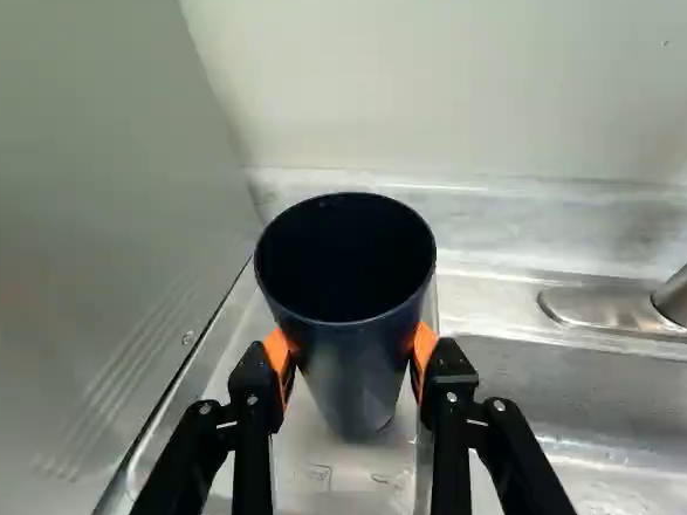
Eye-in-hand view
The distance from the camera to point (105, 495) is 211 mm.
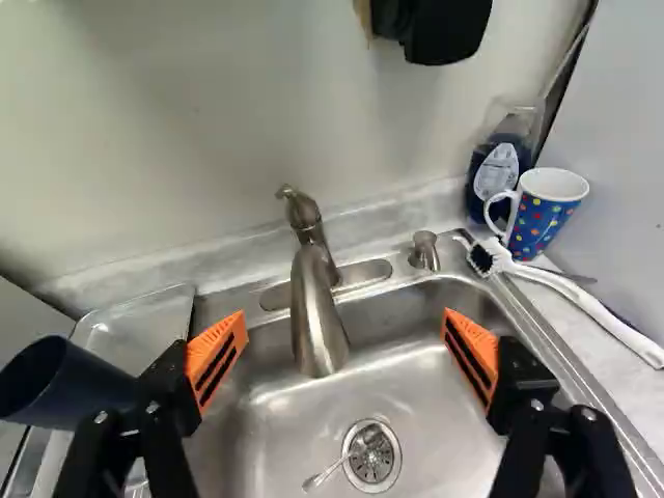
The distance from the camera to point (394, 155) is 444 mm.
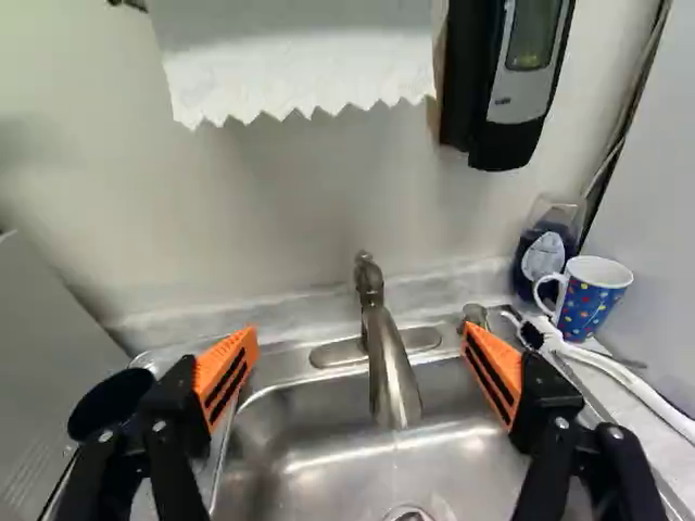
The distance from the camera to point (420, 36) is 197 mm.
